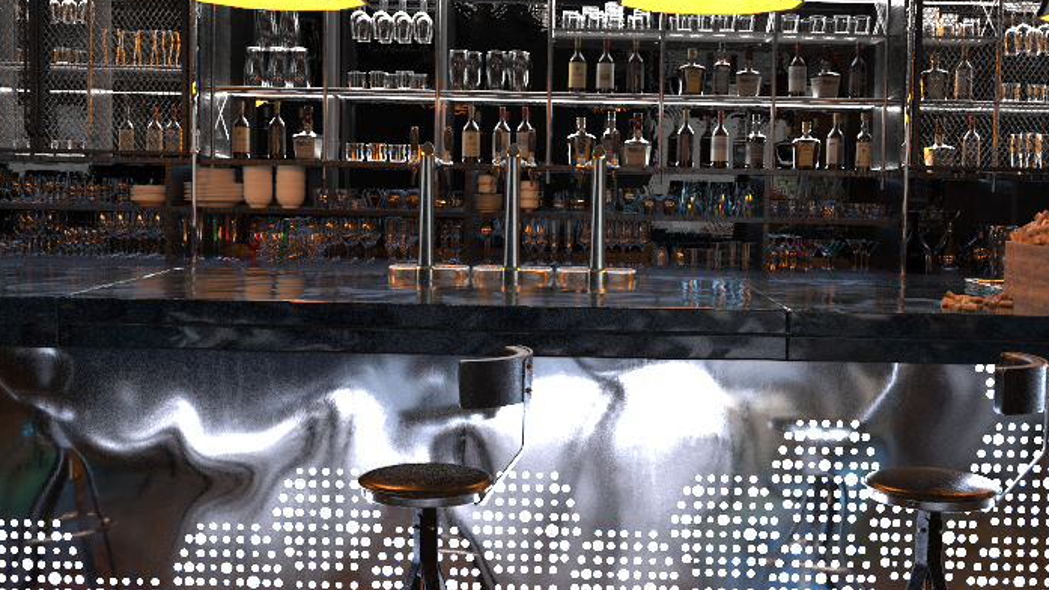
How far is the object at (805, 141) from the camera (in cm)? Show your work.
Edge pixels: (806, 119), (806, 169)
True size ≈ 25.8 cm
Apparent size = 169 - 119 = 50 px
Focal length ≈ 1330 px
Distance = focal length × true size / apparent size = 1330 × 25.8 / 50 = 686.3 cm
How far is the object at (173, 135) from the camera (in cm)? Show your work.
Edge pixels: (174, 110), (174, 155)
True size ≈ 23.4 cm
Apparent size = 155 - 110 = 45 px
Distance = focal length × true size / apparent size = 1330 × 23.4 / 45 = 691.6 cm
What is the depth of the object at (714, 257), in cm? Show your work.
Edge pixels: (677, 253), (751, 256)
True size ≈ 37.9 cm
Apparent size = √((751 - 677)² + (256 - 253)²) = 74 px
Distance = focal length × true size / apparent size = 1330 × 37.9 / 74 = 681.2 cm
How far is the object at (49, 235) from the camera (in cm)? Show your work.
Edge pixels: (49, 210), (49, 254)
True size ≈ 22.1 cm
Apparent size = 254 - 210 = 44 px
Distance = focal length × true size / apparent size = 1330 × 22.1 / 44 = 668.0 cm
